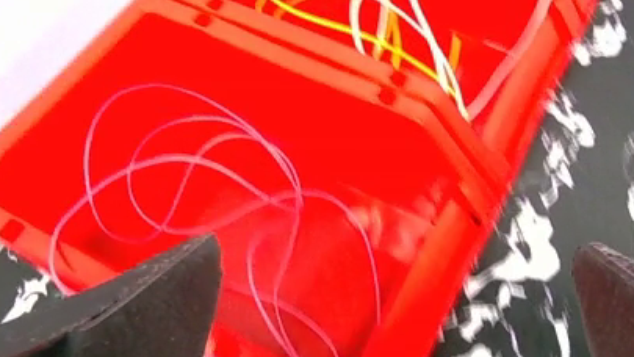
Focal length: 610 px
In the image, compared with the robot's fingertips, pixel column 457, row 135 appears higher.
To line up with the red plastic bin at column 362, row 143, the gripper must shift left.
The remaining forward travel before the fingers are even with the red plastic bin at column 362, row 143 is 11 centimeters.
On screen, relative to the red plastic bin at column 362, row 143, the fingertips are lower.
